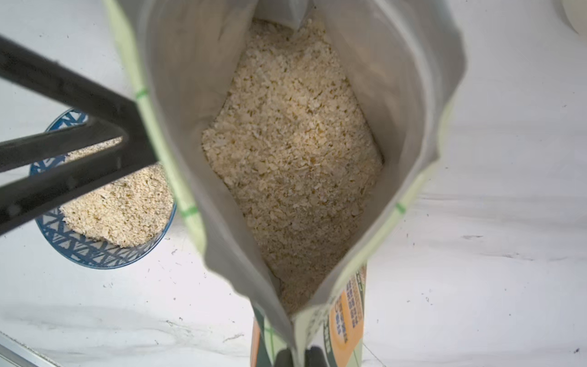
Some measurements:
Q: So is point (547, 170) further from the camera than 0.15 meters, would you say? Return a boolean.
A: true
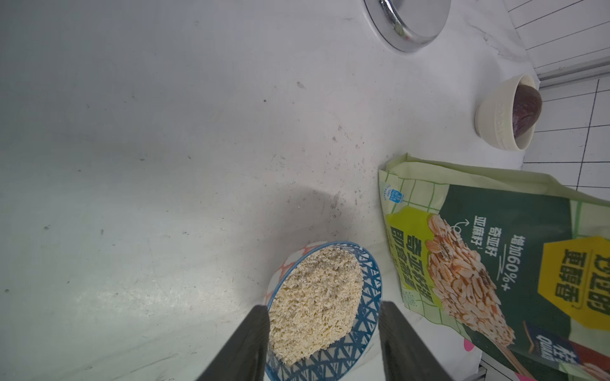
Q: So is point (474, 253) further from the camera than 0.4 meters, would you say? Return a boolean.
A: false
